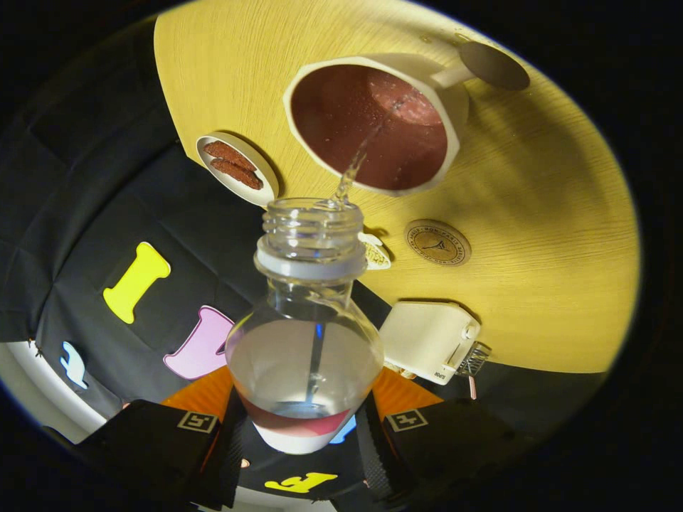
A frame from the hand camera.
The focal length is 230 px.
How much farther from the viewer is the round coaster seen at (437, 242) than the spot at (329, 404) in cm? Just the number.
Answer: 22.3
Who is nearer to the camera, the spot at (484, 163) or the white boxy appliance seen at (428, 340)?
Answer: spot at (484, 163)
Need depth of the spot at (423, 124) from the camera. Give it in cm. Just the number.
Answer: 13.9
Is the small white plate seen at (252, 195) more than 82cm from where the picture was taken? Yes or no?
Answer: No.
